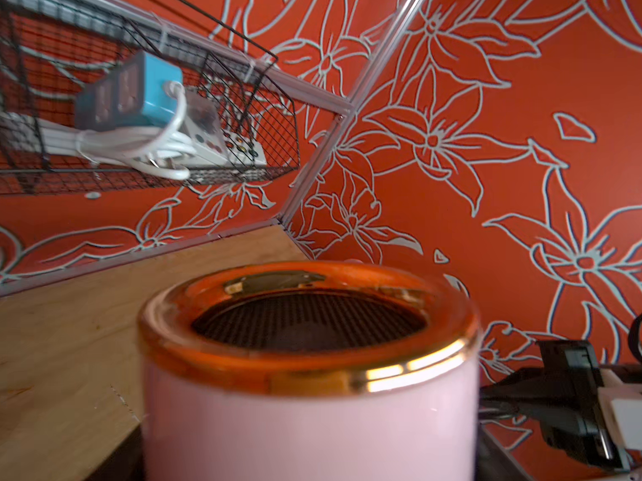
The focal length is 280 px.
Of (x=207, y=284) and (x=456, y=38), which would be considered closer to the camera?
(x=207, y=284)

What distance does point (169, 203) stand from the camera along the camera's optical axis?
553 mm

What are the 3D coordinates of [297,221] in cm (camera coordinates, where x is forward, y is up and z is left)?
(97.2, 6.2, 8.2)

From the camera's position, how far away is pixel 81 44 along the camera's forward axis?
0.293 m

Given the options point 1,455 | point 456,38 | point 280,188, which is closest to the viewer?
point 1,455

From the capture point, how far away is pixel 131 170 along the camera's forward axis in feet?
0.914

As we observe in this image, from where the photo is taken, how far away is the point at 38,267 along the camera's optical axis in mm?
435

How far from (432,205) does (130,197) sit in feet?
2.235

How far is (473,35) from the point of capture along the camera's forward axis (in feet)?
2.111

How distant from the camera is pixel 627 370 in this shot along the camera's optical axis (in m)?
0.287

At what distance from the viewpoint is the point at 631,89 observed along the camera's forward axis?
0.546m

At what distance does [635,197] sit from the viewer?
572 mm

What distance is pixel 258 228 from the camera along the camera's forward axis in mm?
852

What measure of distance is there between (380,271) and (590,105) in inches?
29.11

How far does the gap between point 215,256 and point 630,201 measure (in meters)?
0.867

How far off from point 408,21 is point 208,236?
70.1 cm

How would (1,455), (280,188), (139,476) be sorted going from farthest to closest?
(280,188)
(1,455)
(139,476)

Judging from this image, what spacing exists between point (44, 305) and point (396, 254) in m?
0.759

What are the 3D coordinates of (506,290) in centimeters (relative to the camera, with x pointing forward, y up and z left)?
(71.0, -11.4, -44.6)

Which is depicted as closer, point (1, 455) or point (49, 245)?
point (1, 455)

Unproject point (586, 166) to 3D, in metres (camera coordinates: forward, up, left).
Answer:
(0.596, 0.141, -0.535)

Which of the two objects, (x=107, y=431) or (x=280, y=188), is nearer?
(x=107, y=431)

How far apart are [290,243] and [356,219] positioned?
214 millimetres
